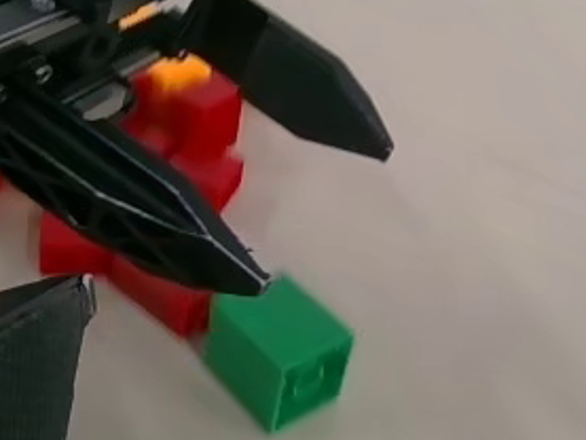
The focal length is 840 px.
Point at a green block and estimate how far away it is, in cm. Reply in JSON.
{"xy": [276, 345], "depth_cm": 26.2}
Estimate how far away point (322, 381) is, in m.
0.272
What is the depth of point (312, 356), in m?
0.262
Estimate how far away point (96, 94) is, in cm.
23.6
